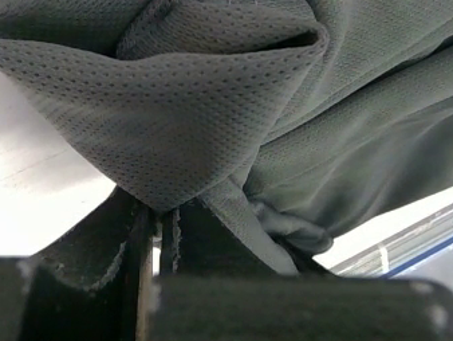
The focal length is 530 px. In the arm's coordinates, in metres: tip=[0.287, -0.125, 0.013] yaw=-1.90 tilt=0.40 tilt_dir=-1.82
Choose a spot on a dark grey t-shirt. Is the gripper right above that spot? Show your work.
Dark grey t-shirt: at (312, 8)
Going straight down, the gripper lands at: (157, 150)
Gap right in the image ≈ 0.038 m
Gap up in the image ≈ 0.047 m
Image right, in the arm's axes = (cos(yaw), sin(yaw)) = (cos(-1.90), sin(-1.90)) = (-0.323, -0.946)
Image up, in the arm's axes = (-sin(yaw), cos(yaw)) = (0.946, -0.323)
Move = gap right × image right + gap up × image up = 0.038 × (-0.323, -0.946) + 0.047 × (0.946, -0.323) = (0.032, -0.051) m
Goal = tip + move = (0.287, -0.125) + (0.032, -0.051) = (0.319, -0.176) m
Length of the move = √(0.032² + (-0.051)²) = 0.060 m
Lined up (within 0.02 m)? 0.060 ≥ 0.02, so no
